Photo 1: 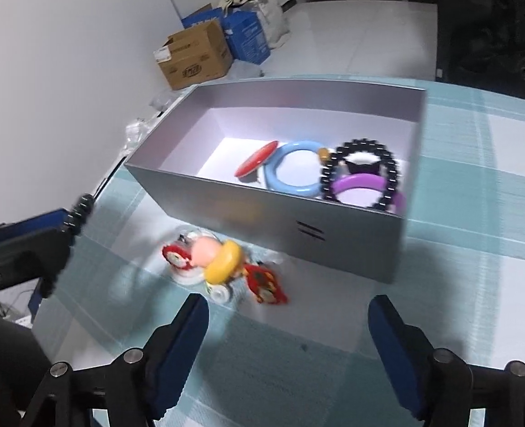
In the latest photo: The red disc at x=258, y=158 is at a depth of 20.0 centimetres.
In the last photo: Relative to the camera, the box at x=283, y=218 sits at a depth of 13.3 centimetres.
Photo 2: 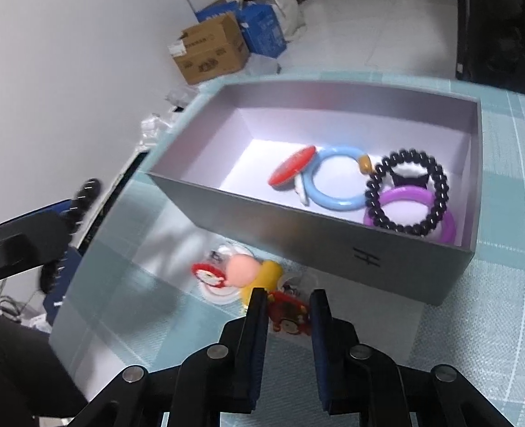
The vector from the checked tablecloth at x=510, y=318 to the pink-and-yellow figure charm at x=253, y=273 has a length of 14.6 centimetres.
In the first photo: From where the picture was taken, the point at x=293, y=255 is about 16.6 centimetres away.
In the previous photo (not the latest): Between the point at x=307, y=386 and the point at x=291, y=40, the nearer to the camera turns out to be the point at x=307, y=386.
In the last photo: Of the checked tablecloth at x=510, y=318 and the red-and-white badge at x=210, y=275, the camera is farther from the red-and-white badge.
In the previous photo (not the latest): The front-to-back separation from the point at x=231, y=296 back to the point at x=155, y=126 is 3.3 centimetres.
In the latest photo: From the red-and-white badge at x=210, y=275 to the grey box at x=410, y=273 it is 11.1 centimetres.
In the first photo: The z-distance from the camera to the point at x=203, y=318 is 10.8 centimetres.
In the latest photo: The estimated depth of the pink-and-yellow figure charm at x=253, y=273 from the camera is 15.0 centimetres.
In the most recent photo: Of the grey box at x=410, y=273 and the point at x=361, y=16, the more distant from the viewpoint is the point at x=361, y=16.
